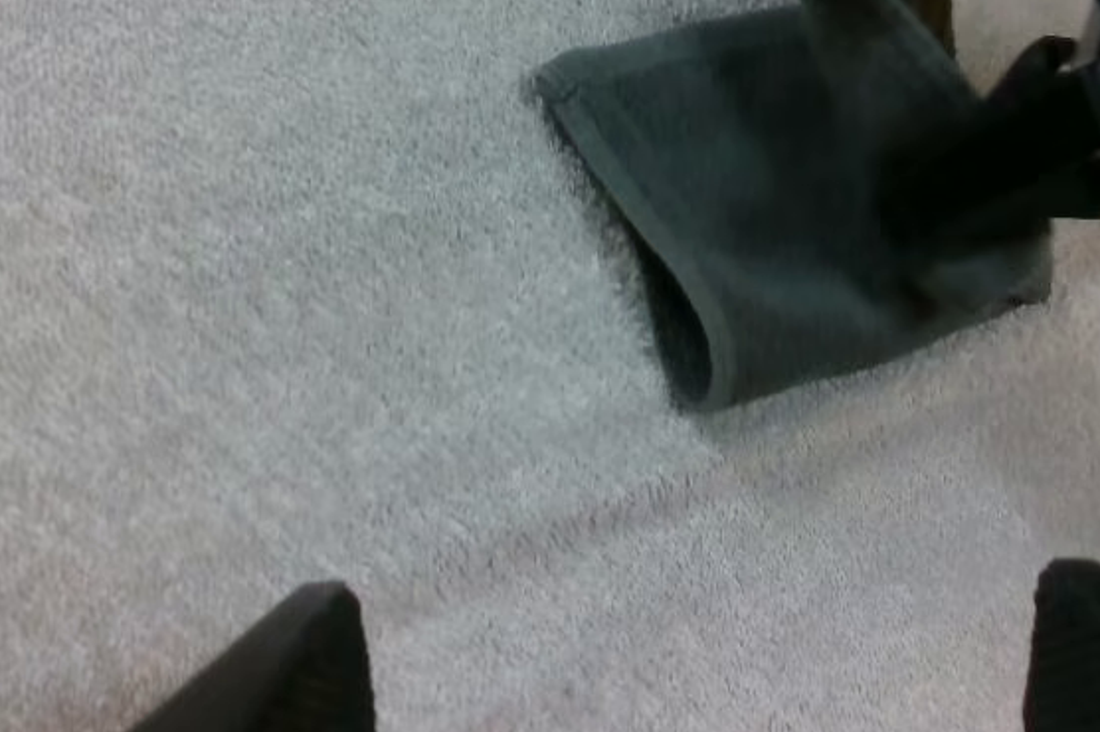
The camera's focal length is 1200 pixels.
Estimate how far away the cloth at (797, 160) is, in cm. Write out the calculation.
Physical size ≈ 13.4 cm
Edges: (740, 16), (877, 363)
Size in pixels = sqrt((877 - 740)^2 + (363 - 16)^2) = 373 px
Depth = focal length * physical size / size in pixels = 1200 * 13.4 / 373 = 43.1 cm
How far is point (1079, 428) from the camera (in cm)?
45.5
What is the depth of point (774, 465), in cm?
39.2
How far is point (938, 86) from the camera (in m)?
0.40
